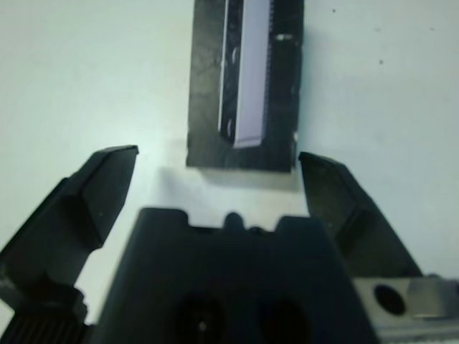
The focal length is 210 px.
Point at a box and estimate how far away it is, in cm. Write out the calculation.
Location: (247, 41)
Edges: (190, 80), (299, 86)
Size in the image = √((299 - 190)² + (86 - 80)²) = 109 px
True size ≈ 6.3 cm
Distance from the camera = focal length · true size / size in the image = 210 · 6.3 / 109 = 12.1 cm
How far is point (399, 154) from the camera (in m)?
0.12
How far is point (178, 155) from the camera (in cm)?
14.4
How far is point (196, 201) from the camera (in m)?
0.13
